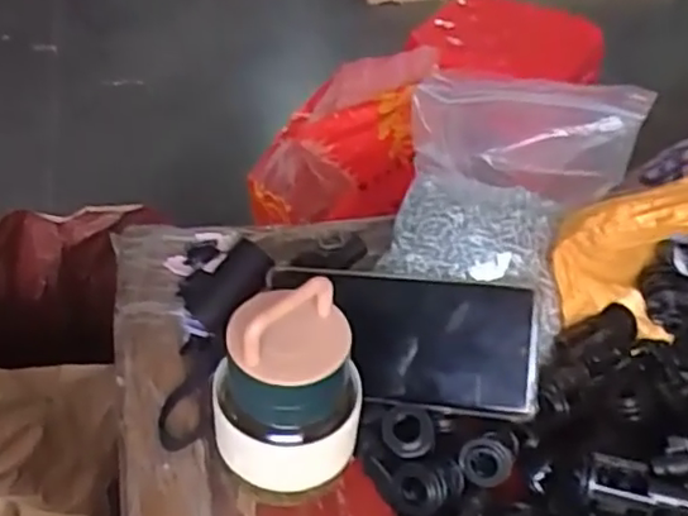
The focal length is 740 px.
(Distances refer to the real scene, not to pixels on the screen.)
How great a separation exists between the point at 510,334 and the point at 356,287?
0.096m

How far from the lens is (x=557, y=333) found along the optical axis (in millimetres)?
460

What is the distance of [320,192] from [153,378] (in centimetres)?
43.7

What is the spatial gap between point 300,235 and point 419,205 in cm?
10.3

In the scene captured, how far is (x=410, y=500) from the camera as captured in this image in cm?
38.8

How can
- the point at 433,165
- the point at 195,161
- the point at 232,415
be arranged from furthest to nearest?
the point at 195,161, the point at 433,165, the point at 232,415

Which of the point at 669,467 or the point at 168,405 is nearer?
the point at 669,467

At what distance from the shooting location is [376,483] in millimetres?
407

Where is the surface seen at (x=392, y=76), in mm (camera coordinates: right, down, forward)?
(56, -208, 849)

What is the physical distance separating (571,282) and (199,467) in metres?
0.241

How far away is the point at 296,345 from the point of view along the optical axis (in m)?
0.350

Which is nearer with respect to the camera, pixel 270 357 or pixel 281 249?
pixel 270 357

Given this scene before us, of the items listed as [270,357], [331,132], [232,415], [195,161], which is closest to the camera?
[270,357]

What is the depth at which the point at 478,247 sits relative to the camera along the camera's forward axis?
439 mm

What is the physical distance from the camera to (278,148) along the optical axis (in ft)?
2.445

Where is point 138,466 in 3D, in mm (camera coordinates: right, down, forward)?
(-113, 115, 399)

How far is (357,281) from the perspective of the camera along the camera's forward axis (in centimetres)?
45.5

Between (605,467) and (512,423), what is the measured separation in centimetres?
5.9

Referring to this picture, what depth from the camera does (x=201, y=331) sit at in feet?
1.554

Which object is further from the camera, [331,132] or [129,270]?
[331,132]

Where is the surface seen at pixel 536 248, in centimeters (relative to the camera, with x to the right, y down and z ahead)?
(11.4, -0.6, 44.5)

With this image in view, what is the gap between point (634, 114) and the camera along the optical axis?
0.493m

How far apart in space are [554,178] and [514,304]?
0.123 metres
